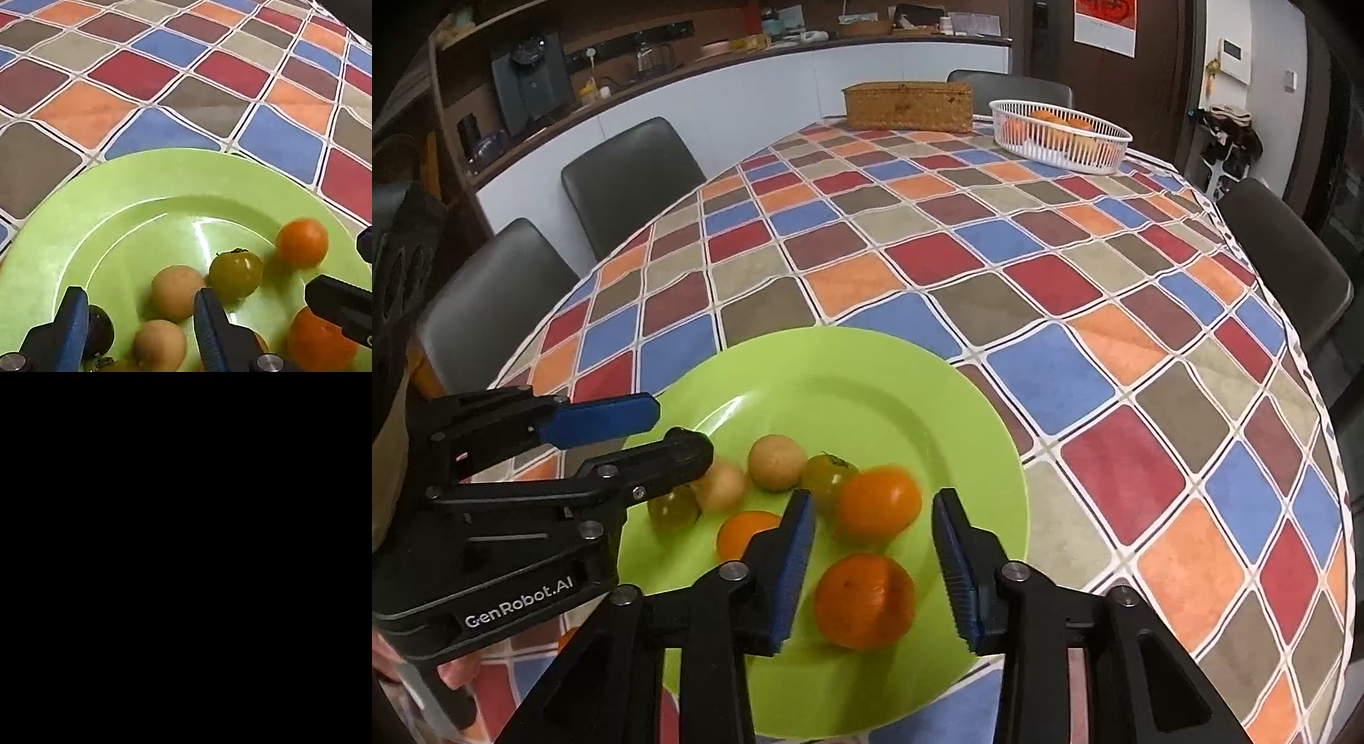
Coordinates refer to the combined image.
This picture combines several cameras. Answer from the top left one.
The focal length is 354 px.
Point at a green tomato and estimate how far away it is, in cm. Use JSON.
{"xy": [235, 273], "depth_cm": 17.3}
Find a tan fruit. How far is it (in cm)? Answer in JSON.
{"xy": [158, 348], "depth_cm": 14.9}
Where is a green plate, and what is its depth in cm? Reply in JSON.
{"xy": [86, 219], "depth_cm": 19.9}
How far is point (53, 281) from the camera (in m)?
0.176
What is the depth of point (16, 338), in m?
0.153
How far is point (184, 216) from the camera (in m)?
0.216
